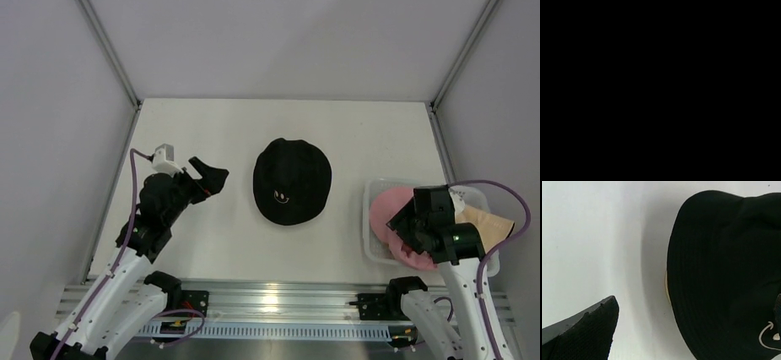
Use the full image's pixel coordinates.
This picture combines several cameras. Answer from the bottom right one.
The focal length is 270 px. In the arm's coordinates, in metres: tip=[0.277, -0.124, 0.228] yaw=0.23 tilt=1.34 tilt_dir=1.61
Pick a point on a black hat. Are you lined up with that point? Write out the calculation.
Black hat: at (764, 268)
Spot straight below the gripper: (582, 341)
Gap right in the picture ≈ 0.120 m
Gap up in the picture ≈ 0.064 m
Picture right, in the arm's axes = (cos(yaw), sin(yaw)) = (cos(0.23), sin(0.23)) = (0.974, 0.228)
Picture up, in the arm's axes = (-sin(yaw), cos(yaw)) = (-0.228, 0.974)
Move = gap right × picture right + gap up × picture up = 0.120 × (0.974, 0.228) + 0.064 × (-0.228, 0.974) = (0.102, 0.090) m
New position = tip + move = (0.277, -0.124) + (0.102, 0.090) = (0.379, -0.034) m
Distance to move = √(0.102² + 0.090²) = 0.136 m
Lined up (within 0.02 m)? 0.136 ≥ 0.02, so no
